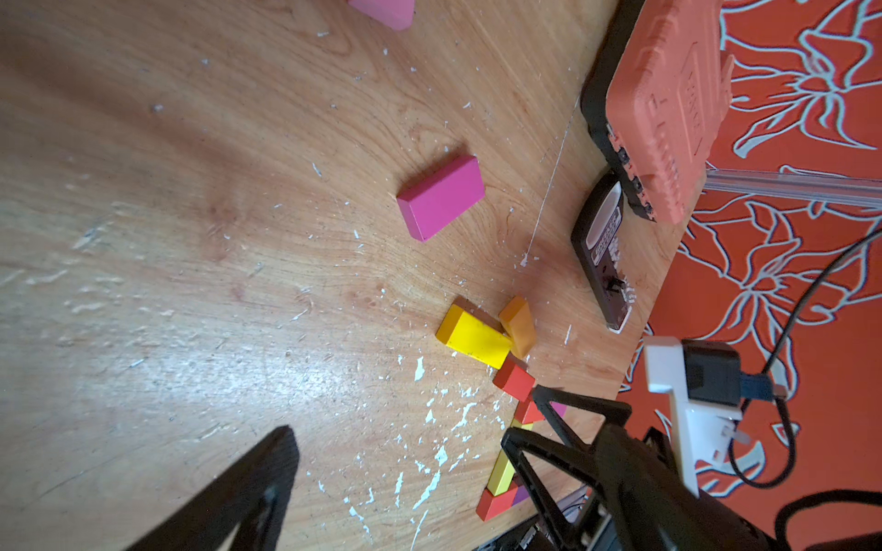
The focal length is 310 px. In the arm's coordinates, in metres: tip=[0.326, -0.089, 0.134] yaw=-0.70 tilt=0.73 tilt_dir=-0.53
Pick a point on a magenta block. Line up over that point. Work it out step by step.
Magenta block: pixel (448, 192)
Going straight down, the gripper lands at: (312, 306)
Error right in the image ≈ 0.089 m
Error up in the image ≈ 0.053 m
Image right, in the arm's axes = (cos(yaw), sin(yaw)) = (cos(-0.70), sin(-0.70)) = (0.765, -0.644)
Image up, in the arm's axes = (-sin(yaw), cos(yaw)) = (0.644, 0.765)
Move = error right × image right + error up × image up = 0.089 × (0.765, -0.644) + 0.053 × (0.644, 0.765) = (0.102, -0.017) m
Target = tip + move = (0.326, -0.089) + (0.102, -0.017) = (0.428, -0.106) m
Distance to move = √(0.102² + (-0.017)²) = 0.103 m
Already lined up (within 0.02 m)? 0.103 ≥ 0.02, so no
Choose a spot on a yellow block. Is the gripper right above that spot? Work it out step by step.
Yellow block: pixel (463, 331)
Going straight down, the gripper lands at: (312, 306)
Error right in the image ≈ 0.107 m
Error up in the image ≈ -0.052 m
Image right, in the arm's axes = (cos(yaw), sin(yaw)) = (cos(-0.70), sin(-0.70)) = (0.765, -0.644)
Image up, in the arm's axes = (-sin(yaw), cos(yaw)) = (0.644, 0.765)
Move = error right × image right + error up × image up = 0.107 × (0.765, -0.644) + (-0.052) × (0.644, 0.765) = (0.048, -0.109) m
Target = tip + move = (0.326, -0.089) + (0.048, -0.109) = (0.374, -0.198) m
Distance to move = √(0.048² + (-0.109)²) = 0.119 m
Lined up (within 0.02 m)? 0.119 ≥ 0.02, so no
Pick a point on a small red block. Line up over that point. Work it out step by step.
Small red block: pixel (512, 379)
Going straight down, the gripper lands at: (312, 306)
Error right in the image ≈ 0.181 m
Error up in the image ≈ -0.137 m
Image right, in the arm's axes = (cos(yaw), sin(yaw)) = (cos(-0.70), sin(-0.70)) = (0.765, -0.644)
Image up, in the arm's axes = (-sin(yaw), cos(yaw)) = (0.644, 0.765)
Move = error right × image right + error up × image up = 0.181 × (0.765, -0.644) + (-0.137) × (0.644, 0.765) = (0.050, -0.221) m
Target = tip + move = (0.326, -0.089) + (0.050, -0.221) = (0.376, -0.310) m
Distance to move = √(0.050² + (-0.221)²) = 0.227 m
Already lined up (within 0.02 m)? 0.227 ≥ 0.02, so no
